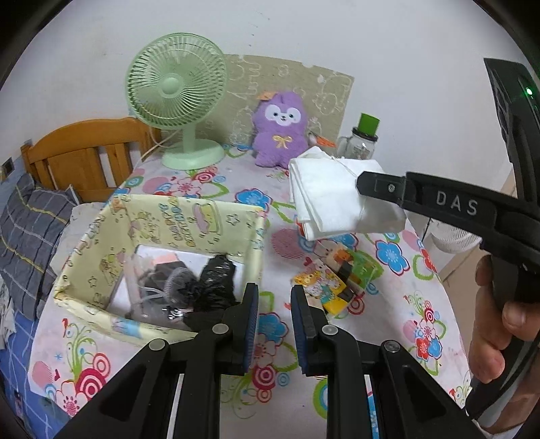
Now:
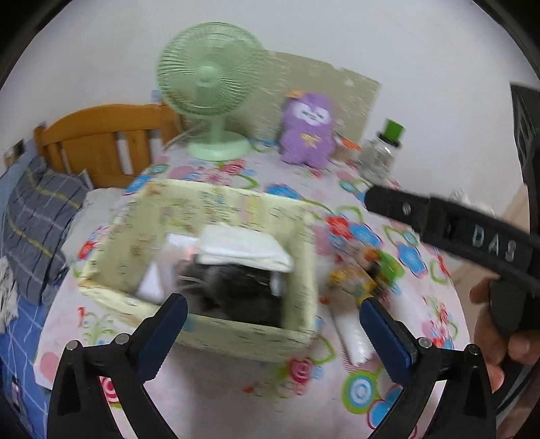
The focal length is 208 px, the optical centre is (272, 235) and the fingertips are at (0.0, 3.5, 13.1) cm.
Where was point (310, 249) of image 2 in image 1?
[256, 254]
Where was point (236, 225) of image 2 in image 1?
[195, 234]
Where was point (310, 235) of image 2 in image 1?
[257, 240]
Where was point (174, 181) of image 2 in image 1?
[134, 196]
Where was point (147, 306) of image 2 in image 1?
[103, 314]
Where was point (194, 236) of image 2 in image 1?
[161, 247]
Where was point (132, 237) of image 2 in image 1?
[100, 251]
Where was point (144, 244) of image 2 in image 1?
[113, 257]
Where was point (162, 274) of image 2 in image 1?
[129, 285]
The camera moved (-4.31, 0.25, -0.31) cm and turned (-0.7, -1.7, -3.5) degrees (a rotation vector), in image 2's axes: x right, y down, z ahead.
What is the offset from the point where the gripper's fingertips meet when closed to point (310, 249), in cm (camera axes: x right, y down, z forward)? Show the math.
Same point in image 1: (256, 254)
Lens distortion: small
Without the rotation = (256, 254) rotated by (0.7, 1.7, 3.5) degrees = (261, 251)
Parallax in x = 261 − 310 = -49 px
Pixels from centre = 261 − 272 = -11 px
Depth = (focal length × move right − pixels from centre × move ahead) / parallax = (208 × (-4.31) − (-11) × (-0.31)) / (-49) = (-896.48 − 3.41) / (-49) = -899.89 / (-49) = 18.4 cm
Right of the camera = (x − centre x) × depth / focal length = (310 − 272) × 18.4 / 208 = 3.4 cm
Down from the camera = (y − centre y) × depth / focal length = (249 − 235) × 18.4 / 208 = 1.2 cm
Offset = (right, down, depth) − fingertips = (3.4, 1.2, 18.4) − (0.0, 3.5, 13.1) = (3.4, -2.3, 5.3) cm
Between the fingers? no
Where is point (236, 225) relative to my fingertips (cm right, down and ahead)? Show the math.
Same point in image 1: (195, 234)
Lens distortion: too large to triangulate
Depth by eye ≈ 25.0 cm
Right of the camera = (x − centre x) × depth / focal length = (236 − 272) × 25.0 / 208 = -4.3 cm
Down from the camera = (y − centre y) × depth / focal length = (225 − 235) × 25.0 / 208 = -1.2 cm
Offset = (right, down, depth) − fingertips = (-4.3, -1.2, 25.0) − (0.0, 3.5, 13.1) = (-4.3, -4.7, 11.9) cm
Between the fingers? no
